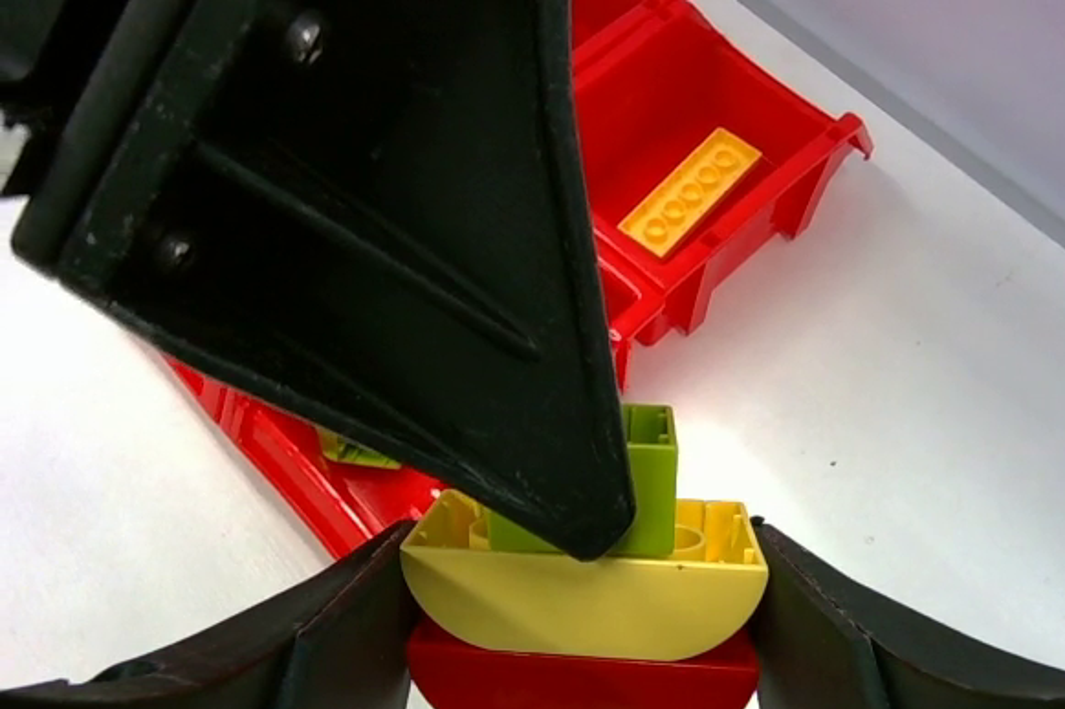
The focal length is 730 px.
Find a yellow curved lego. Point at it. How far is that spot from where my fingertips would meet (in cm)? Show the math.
Where the fingertips would meet: pixel (580, 538), depth ≈ 14.9 cm
Yellow curved lego: pixel (527, 603), depth ≈ 12.3 cm
Ahead = object depth - fingertip depth = 12.3 - 14.9 = -2.6 cm
Right of the fingertips ≈ -0.9 cm
Down from the fingertips ≈ 0.8 cm
Straight-line distance = √(ahead² + right² + down²) = √((-2.6)² + (-0.9)² + 0.8²) = 2.9 cm
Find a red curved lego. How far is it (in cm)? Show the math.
Location: (536, 700)
Edge pixels: (417, 685), (750, 696)
Apparent size = √((750 - 417)² + (696 - 685)²) = 333 px
Actual size ≈ 5.9 cm
Distance = focal length × actual size / apparent size = 730 × 5.9 / 333 = 12.9 cm
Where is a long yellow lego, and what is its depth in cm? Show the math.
Location: (723, 160)
Edge pixels: (672, 172), (710, 209)
Apparent size = √((710 - 672)² + (209 - 172)²) = 53 px
Actual size ≈ 3.2 cm
Distance = focal length × actual size / apparent size = 730 × 3.2 / 53 = 44.1 cm
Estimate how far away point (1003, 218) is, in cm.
41.7
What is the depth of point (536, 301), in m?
0.092
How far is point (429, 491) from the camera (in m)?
0.354
